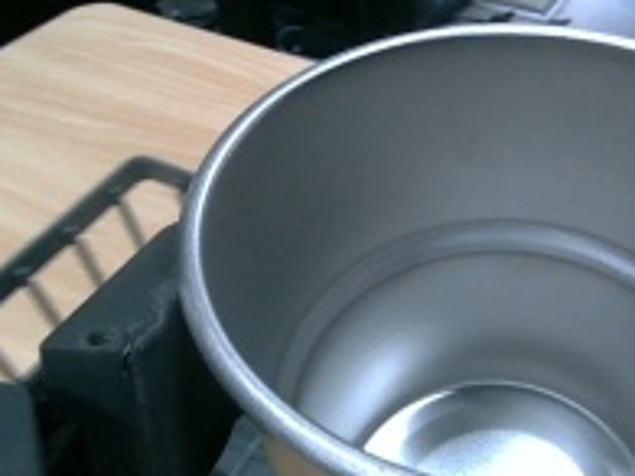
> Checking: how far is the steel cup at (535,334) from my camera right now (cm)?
Roughly 12.5 cm.
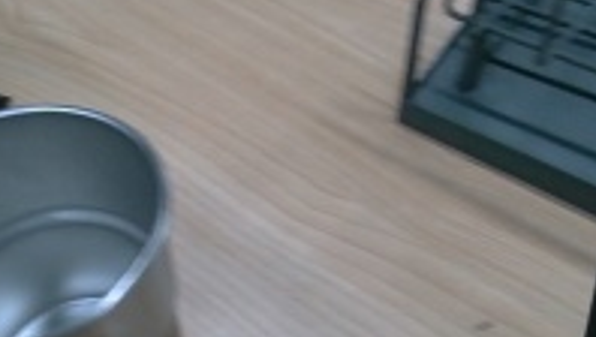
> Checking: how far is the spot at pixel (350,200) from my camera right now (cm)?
Roughly 26.3 cm.
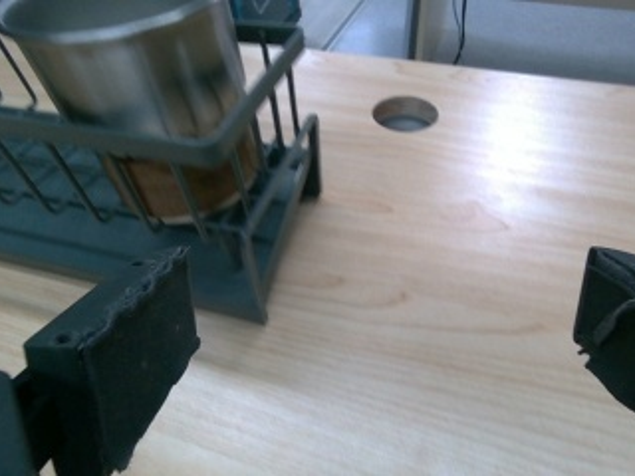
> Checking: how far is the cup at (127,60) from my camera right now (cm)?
Roughly 13.5 cm.
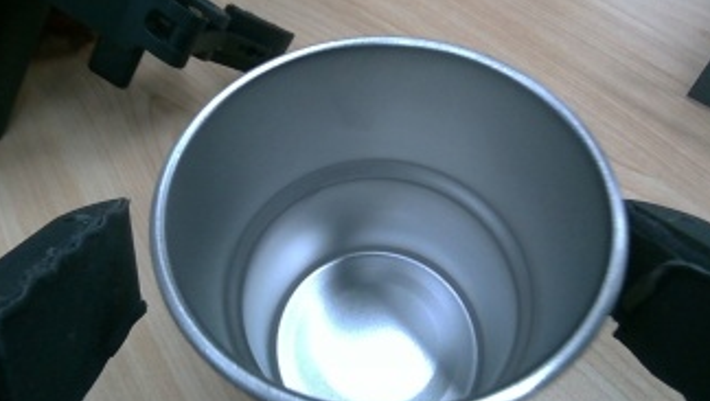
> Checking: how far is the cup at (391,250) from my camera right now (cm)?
Roughly 13.6 cm.
